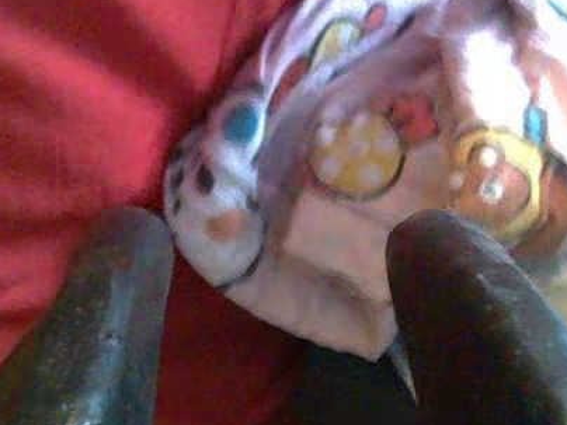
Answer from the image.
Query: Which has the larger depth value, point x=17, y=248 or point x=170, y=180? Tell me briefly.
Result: Of point x=17, y=248 and point x=170, y=180, the more distant from the viewpoint is point x=170, y=180.
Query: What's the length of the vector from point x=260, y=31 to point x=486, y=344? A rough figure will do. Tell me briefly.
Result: Point x=486, y=344 lies at a distance from point x=260, y=31 of about 373 millimetres.
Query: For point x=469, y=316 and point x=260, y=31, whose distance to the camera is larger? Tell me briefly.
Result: Of point x=469, y=316 and point x=260, y=31, the one sitting further away is point x=260, y=31.
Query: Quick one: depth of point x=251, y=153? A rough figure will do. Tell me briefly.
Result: From where the picture was taken, point x=251, y=153 is about 371 millimetres away.
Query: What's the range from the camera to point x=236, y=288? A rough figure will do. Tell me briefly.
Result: From where the picture was taken, point x=236, y=288 is about 407 millimetres away.
